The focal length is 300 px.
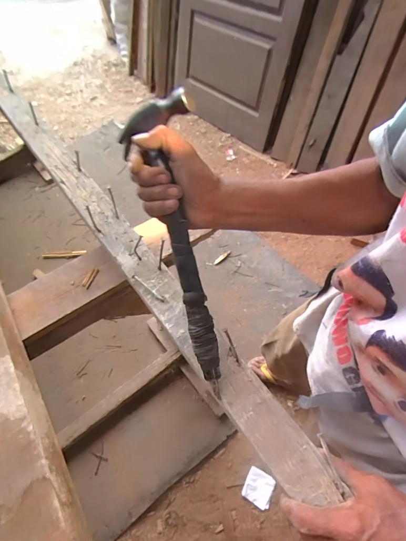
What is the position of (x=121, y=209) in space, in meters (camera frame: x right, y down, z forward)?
(-0.445, -0.336, 1.633)

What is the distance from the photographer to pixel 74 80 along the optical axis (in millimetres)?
2373

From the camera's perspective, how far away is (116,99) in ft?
7.357

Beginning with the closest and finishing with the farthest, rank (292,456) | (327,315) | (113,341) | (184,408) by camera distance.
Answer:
(292,456) → (327,315) → (184,408) → (113,341)

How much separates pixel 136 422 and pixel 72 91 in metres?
2.370

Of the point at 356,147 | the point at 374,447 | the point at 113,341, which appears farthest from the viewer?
the point at 356,147

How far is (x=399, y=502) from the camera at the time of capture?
0.929 feet

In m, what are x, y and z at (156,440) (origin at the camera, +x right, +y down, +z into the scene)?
(-0.167, 0.611, 1.067)

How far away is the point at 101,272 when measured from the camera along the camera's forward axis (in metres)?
0.594

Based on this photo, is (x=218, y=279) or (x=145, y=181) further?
(x=218, y=279)

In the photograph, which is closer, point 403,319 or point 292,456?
point 403,319

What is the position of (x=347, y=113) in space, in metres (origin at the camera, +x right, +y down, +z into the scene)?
(0.637, -0.693, 1.316)

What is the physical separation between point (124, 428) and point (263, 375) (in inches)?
21.80

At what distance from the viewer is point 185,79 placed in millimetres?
1828

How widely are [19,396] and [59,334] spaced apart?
0.171 meters

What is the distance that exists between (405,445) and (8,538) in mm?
454

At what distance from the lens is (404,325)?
0.253m

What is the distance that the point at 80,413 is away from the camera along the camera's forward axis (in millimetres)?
1091

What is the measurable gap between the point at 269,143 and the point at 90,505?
1796 mm

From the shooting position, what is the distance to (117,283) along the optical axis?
57.6 centimetres

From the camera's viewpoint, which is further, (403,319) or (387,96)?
(387,96)

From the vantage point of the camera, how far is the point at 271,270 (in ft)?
4.690

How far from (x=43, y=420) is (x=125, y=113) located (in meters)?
2.283
